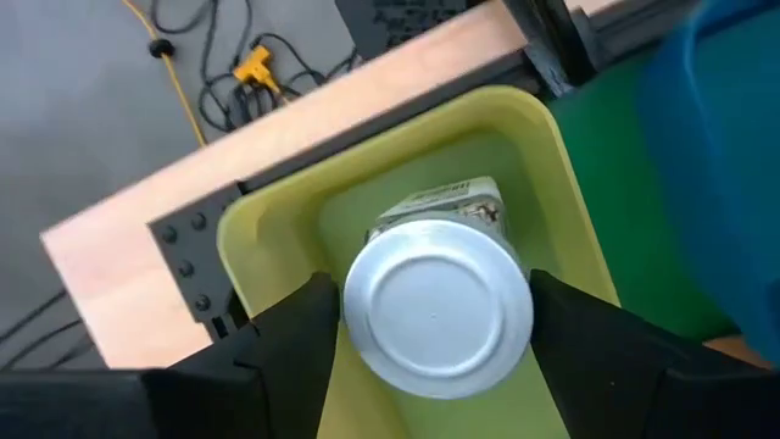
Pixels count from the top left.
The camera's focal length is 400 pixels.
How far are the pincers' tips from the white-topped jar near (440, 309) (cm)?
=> 2.2
